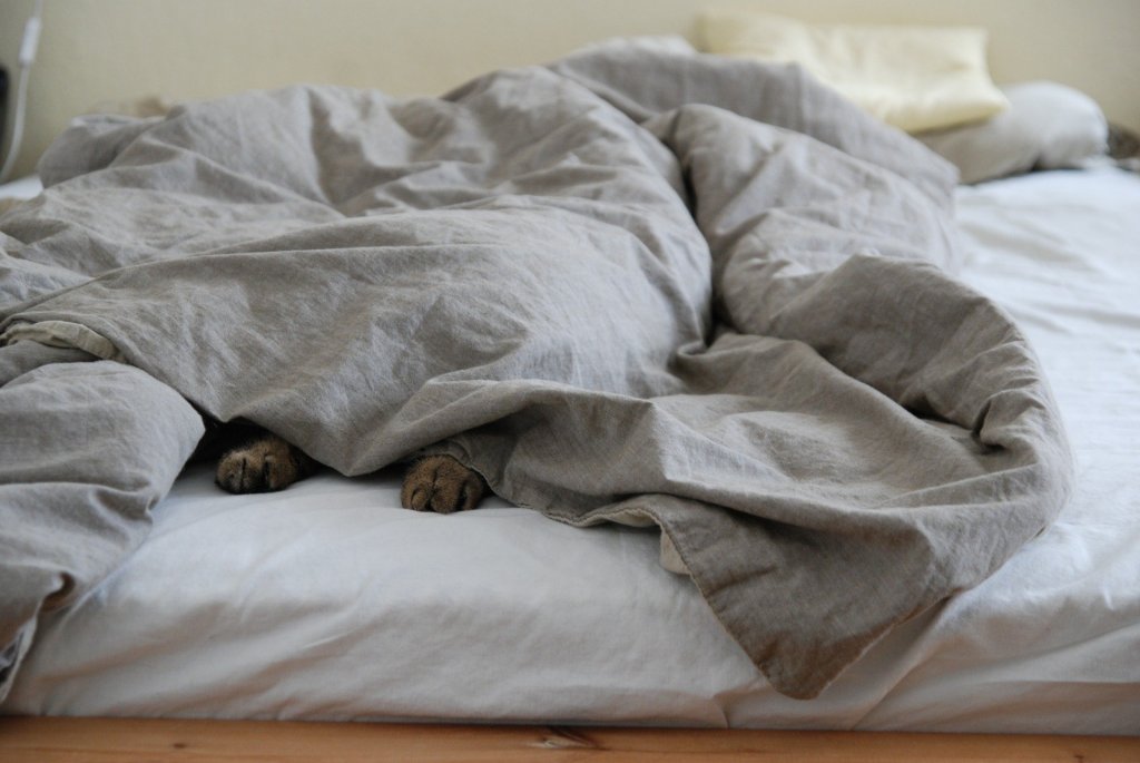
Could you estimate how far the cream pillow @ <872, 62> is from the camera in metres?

2.39 meters or so.

